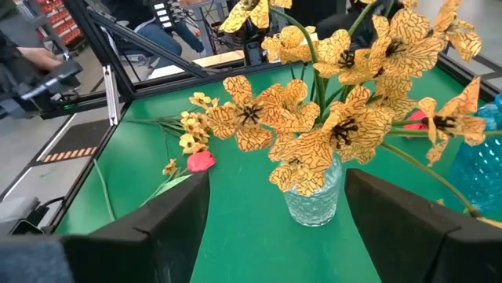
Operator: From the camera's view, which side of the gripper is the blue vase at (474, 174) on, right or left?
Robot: Right
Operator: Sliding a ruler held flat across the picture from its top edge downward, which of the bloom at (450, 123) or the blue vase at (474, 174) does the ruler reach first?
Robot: The bloom
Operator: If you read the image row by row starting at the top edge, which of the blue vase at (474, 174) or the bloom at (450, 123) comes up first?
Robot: The bloom
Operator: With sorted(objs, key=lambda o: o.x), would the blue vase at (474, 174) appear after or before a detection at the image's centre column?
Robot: After
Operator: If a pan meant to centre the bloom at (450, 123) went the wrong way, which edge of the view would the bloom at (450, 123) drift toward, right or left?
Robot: Right
